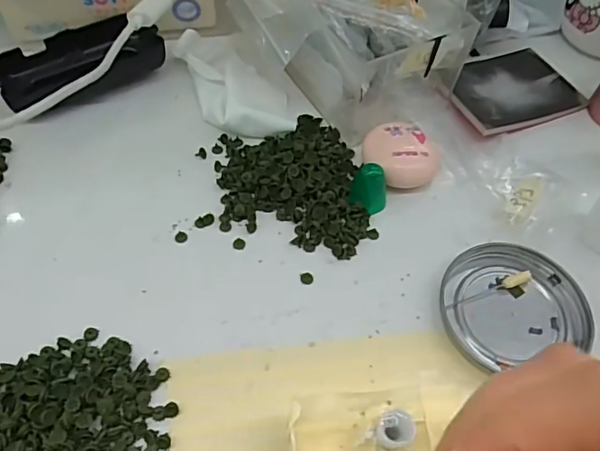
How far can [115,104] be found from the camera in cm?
37.1

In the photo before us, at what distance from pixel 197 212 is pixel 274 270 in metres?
0.06

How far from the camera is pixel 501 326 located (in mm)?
283

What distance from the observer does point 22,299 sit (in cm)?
27.9

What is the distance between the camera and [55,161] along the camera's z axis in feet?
1.10

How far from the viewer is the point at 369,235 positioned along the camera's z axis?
31.2 cm

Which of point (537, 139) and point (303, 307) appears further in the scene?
point (537, 139)

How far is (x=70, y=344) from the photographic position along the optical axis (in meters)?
0.27

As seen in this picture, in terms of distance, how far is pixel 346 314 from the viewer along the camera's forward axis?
0.28 meters

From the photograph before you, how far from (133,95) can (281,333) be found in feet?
0.70

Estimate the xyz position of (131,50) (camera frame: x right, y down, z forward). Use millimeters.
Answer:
(-123, -127, 377)

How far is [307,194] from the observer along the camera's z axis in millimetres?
315

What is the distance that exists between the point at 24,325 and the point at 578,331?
11.49 inches

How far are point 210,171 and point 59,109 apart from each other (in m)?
0.12

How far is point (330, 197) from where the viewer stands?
0.31m

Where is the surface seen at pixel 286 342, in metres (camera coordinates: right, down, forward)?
(-0.007, 0.061, 0.272)

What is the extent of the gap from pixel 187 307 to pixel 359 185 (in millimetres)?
122

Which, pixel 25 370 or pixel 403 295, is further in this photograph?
pixel 403 295

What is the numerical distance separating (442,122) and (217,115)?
0.506 feet

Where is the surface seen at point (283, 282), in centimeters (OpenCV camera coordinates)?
(-0.9, 3.2, 29.3)

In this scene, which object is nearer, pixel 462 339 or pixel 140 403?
pixel 140 403

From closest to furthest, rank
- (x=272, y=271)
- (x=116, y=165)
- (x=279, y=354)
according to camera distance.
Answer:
(x=279, y=354), (x=272, y=271), (x=116, y=165)

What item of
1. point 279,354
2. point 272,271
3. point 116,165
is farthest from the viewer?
point 116,165
